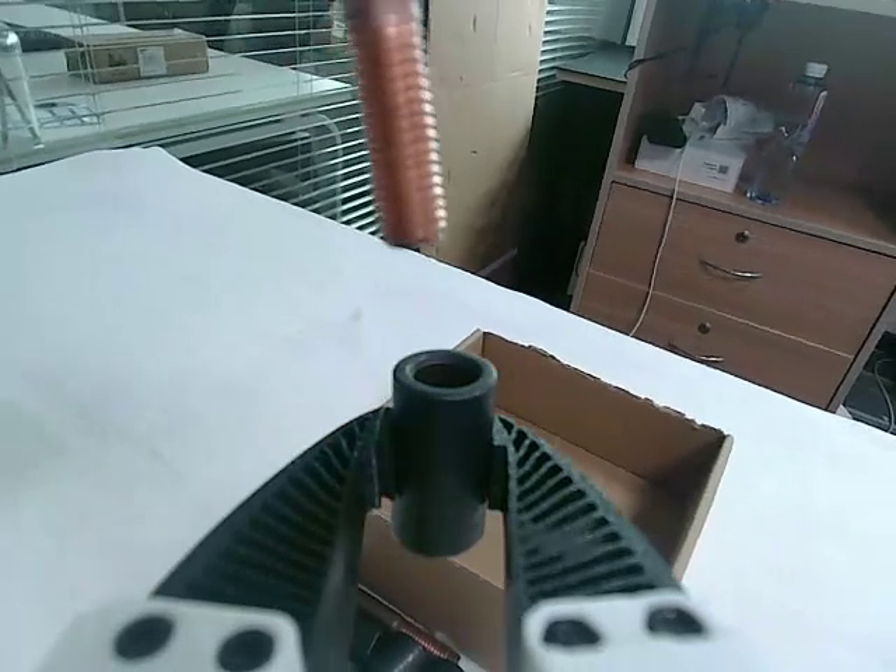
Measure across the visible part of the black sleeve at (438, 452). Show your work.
Real size ≈ 4.6 cm
Opposite edges: (433, 350), (444, 557)
Size in pixels = √((444 - 433)² + (557 - 350)²) = 207 px
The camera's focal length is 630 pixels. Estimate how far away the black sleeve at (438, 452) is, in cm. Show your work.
Distance from the camera = focal length · real size / size in pixels = 630 · 4.6 / 207 = 14.0 cm
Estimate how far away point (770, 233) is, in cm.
105.2
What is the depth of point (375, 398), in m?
0.397
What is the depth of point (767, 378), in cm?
116.1
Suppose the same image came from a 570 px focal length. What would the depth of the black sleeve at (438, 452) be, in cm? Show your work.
Distance from the camera = focal length · real size / size in pixels = 570 · 4.6 / 207 = 12.7 cm
